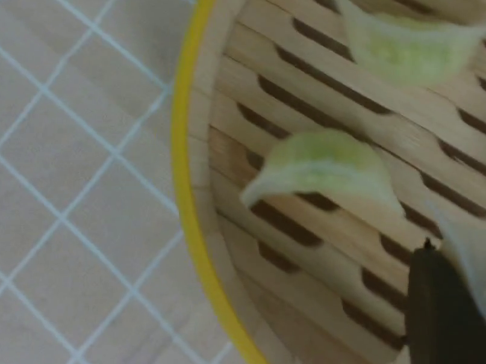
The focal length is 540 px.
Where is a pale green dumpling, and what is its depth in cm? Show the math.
Pixel: (415, 52)
Opposite edges: (403, 85), (414, 19)
Apparent size = sqrt((414 - 403)^2 + (85 - 19)^2) = 67 px
Physical size ≈ 2.5 cm
Depth = focal length * physical size / apparent size = 540 * 2.5 / 67 = 20.1 cm
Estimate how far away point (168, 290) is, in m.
0.245
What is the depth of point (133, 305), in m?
0.247
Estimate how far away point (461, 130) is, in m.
0.205
